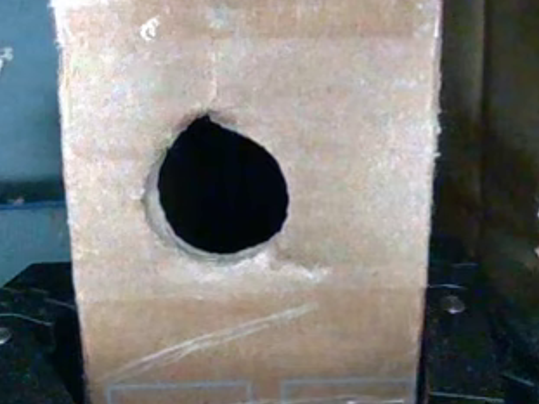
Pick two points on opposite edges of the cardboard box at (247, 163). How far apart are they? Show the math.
True size: about 4.8 cm
Opposite edges: (64, 163), (432, 163)
Size in pixels = 432 - 64 = 368 px
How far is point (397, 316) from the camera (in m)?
0.106
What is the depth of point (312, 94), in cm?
9.6
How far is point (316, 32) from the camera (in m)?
0.093
